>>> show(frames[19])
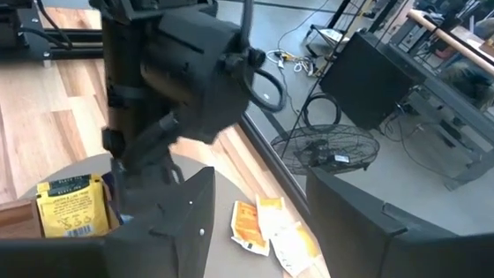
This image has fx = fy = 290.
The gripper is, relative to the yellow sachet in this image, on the right.
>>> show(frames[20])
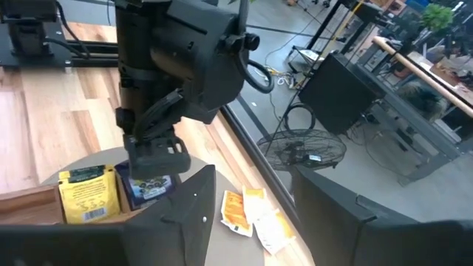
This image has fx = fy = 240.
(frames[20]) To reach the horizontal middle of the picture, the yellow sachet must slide right.
